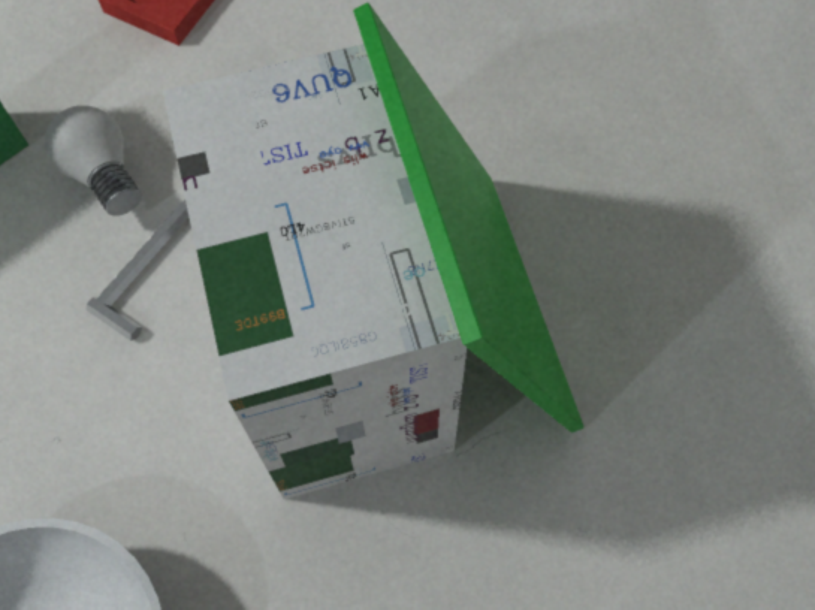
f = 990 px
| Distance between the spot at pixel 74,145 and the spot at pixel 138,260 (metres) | 0.055 m |
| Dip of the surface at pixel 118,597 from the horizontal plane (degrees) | 44 deg |
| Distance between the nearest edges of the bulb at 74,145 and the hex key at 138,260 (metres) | 0.013 m |
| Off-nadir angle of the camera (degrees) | 23 deg |
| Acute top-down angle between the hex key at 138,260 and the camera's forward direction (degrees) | 35 deg |
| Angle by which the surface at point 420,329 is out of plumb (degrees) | 90 deg |
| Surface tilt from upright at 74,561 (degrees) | 40 deg |
